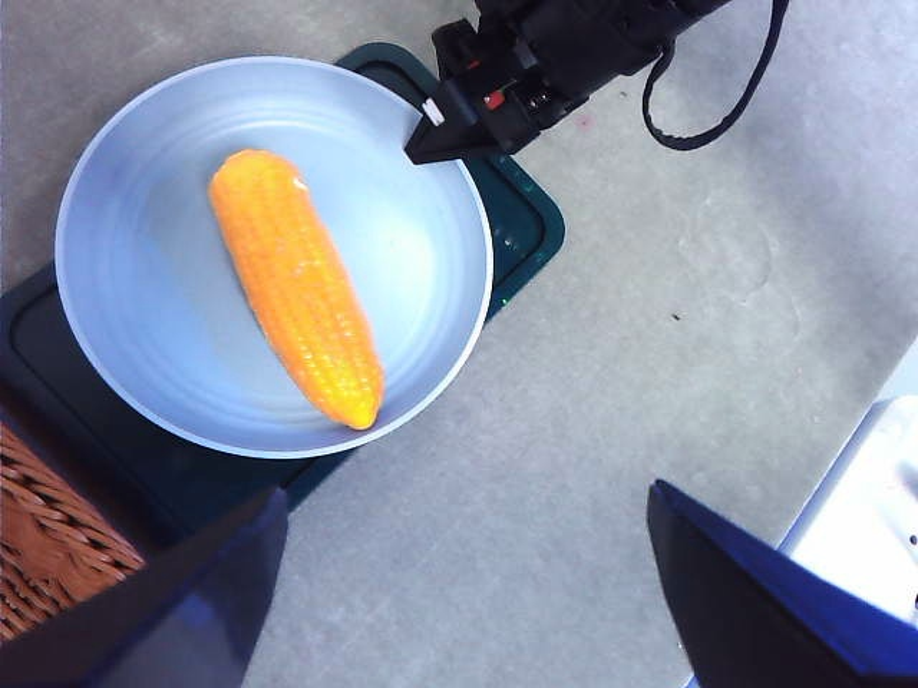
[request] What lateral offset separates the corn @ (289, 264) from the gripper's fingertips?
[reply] Left by 8.2 cm
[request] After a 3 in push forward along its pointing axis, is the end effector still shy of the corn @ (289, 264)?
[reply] Yes
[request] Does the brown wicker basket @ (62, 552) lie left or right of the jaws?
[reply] Left
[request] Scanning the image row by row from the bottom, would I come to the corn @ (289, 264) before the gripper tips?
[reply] No
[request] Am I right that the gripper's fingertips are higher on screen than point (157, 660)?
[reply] Yes
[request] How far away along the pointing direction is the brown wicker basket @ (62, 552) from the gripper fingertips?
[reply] 10.0 cm
